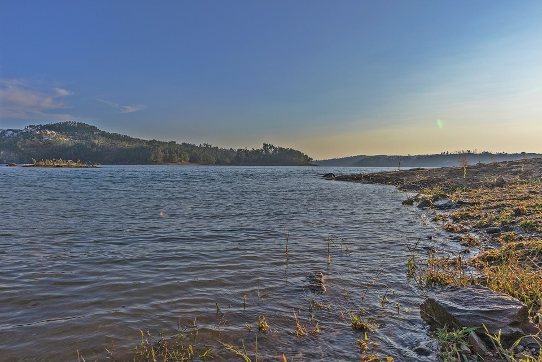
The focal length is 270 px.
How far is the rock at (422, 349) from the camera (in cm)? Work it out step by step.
Opposite edges: (413, 351), (432, 351)
Physical span ≈ 26.2 cm
Apparent span = 432 - 413 = 19 px
Depth = focal length * physical span / apparent span = 270 * 26.2 / 19 = 372.3 cm
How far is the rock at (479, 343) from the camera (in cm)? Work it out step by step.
Opposite edges: (468, 334), (487, 354)
Physical span ≈ 36.7 cm
Apparent span = sqrt((487 - 468)^2 + (354 - 334)^2) = 28 px
Depth = focal length * physical span / apparent span = 270 * 36.7 / 28 = 353.9 cm
